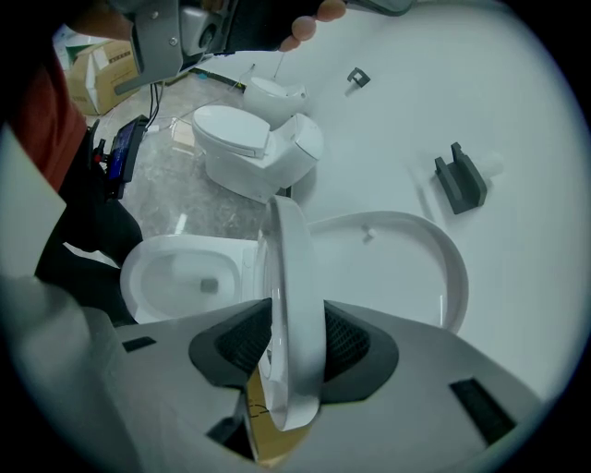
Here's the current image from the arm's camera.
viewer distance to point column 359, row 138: 0.638 meters.
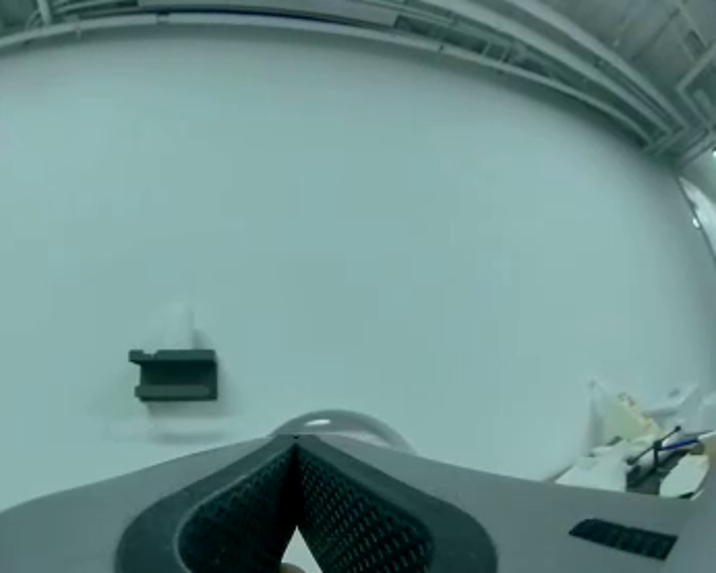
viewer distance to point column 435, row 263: 0.920 meters.
